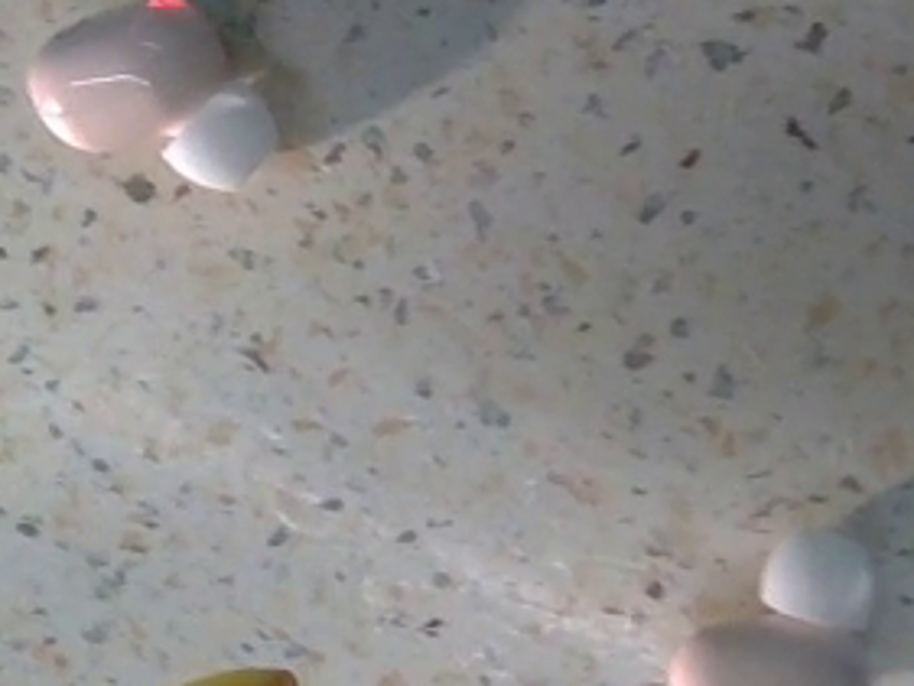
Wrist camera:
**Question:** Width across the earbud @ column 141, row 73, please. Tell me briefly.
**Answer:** Best guess: 19mm.

